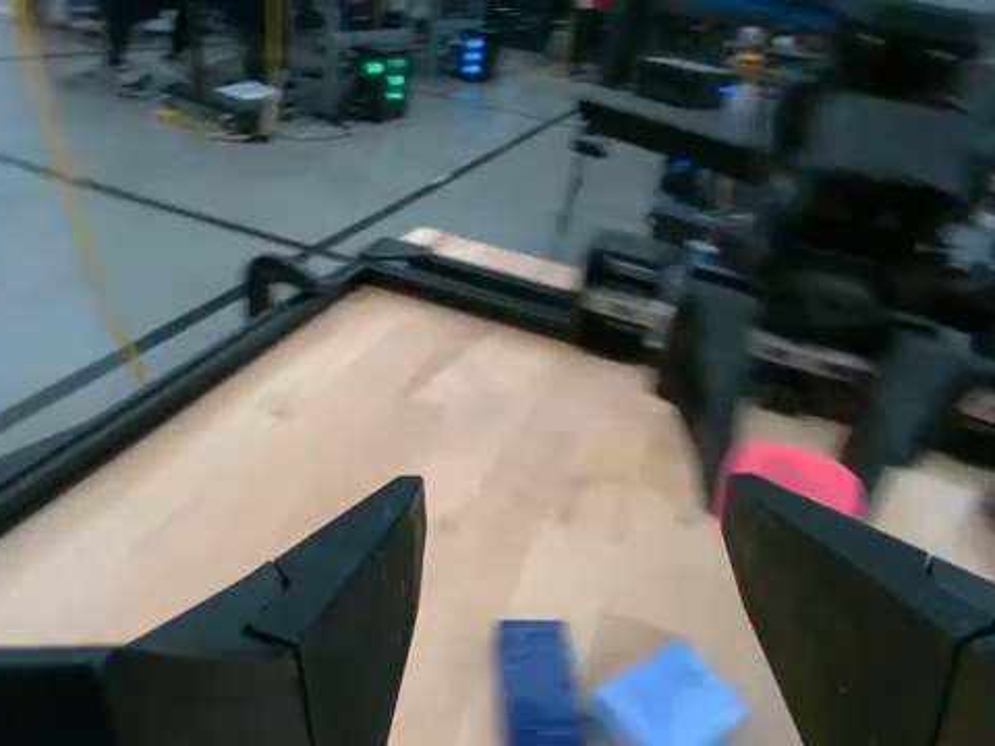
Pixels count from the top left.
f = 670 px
camera-to-blue block seen at (537,682) distance	301 millimetres
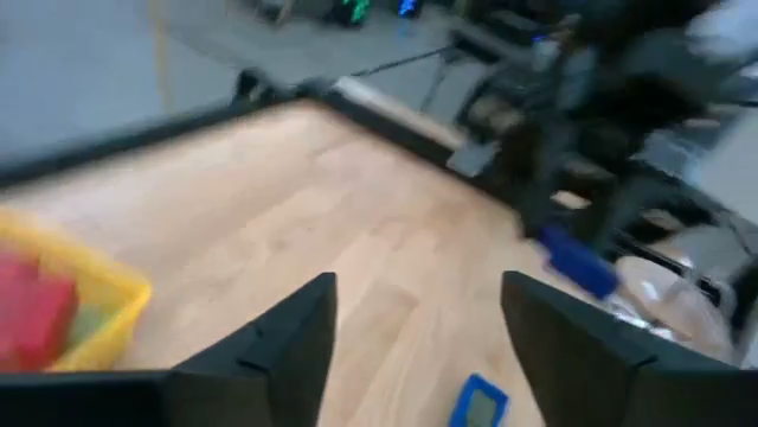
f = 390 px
camera-to-yellow tray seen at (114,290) distance	247 millimetres
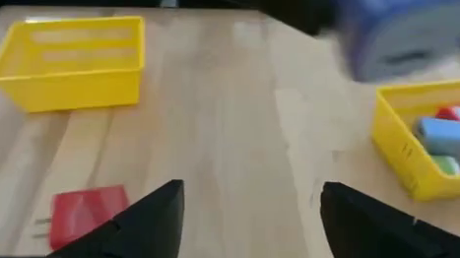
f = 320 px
camera-to-blue block seen at (453,139) distance	285 millimetres
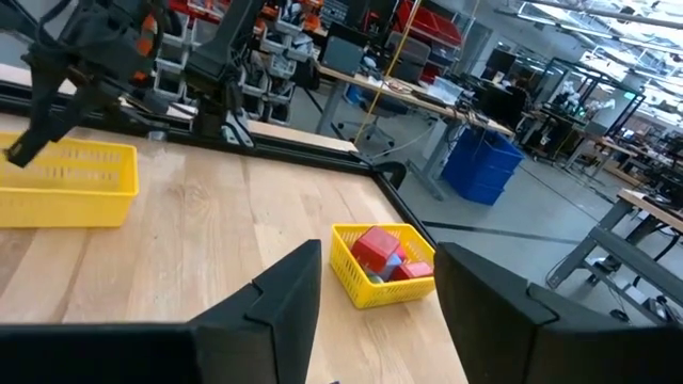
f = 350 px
camera-to-red block seen at (374,249) distance	426 millimetres
